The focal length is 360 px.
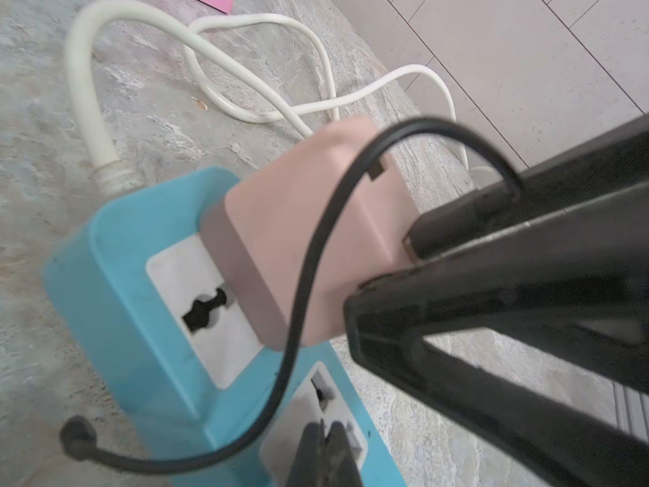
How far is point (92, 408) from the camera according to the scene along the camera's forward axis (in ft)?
0.367

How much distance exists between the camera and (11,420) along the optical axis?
100 mm

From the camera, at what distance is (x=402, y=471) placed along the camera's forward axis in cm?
16.9

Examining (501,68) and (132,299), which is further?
(501,68)

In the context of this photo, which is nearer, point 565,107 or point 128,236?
point 128,236

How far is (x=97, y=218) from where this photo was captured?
0.089 metres

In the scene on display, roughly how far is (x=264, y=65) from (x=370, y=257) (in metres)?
0.234

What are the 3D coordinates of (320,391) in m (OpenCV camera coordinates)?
(-0.001, 0.047, 0.124)

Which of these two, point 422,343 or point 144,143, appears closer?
point 422,343

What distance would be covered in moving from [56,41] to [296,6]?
26.2 centimetres

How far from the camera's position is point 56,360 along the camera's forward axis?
4.42 inches

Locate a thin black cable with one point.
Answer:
(312, 258)

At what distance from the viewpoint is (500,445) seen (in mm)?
64

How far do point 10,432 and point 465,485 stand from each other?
19.5cm

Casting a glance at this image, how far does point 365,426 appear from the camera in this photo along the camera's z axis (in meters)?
0.131

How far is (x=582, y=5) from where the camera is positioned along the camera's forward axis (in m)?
0.410

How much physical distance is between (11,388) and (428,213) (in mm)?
125

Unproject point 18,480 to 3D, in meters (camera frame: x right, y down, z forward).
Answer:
(-0.080, 0.058, 0.096)
